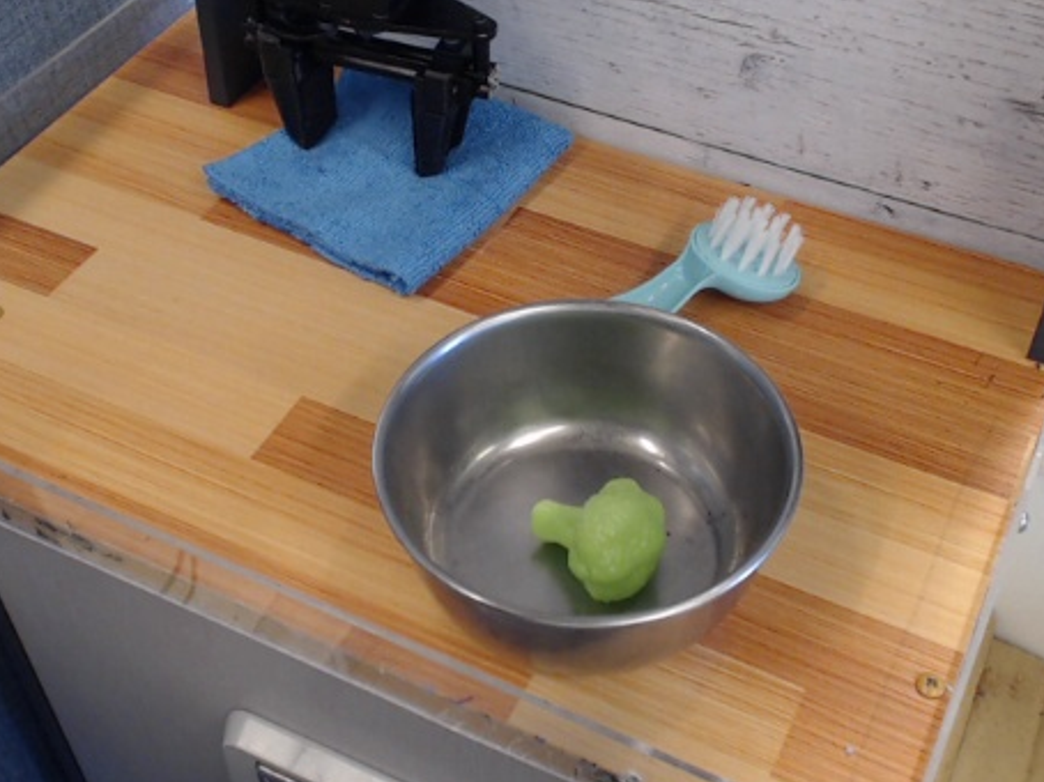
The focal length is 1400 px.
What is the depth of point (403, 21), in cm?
51.2
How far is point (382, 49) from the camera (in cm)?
53.1
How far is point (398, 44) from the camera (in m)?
0.533
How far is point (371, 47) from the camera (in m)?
0.532
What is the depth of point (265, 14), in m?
0.543
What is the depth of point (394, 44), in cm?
53.3
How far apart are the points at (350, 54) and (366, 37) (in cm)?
0.9
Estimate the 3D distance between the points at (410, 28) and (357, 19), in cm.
2.0
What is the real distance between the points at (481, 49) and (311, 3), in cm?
6.6
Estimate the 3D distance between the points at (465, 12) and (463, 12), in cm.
0.1
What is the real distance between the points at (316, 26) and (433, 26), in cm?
5.8
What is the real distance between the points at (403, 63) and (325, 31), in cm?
3.5
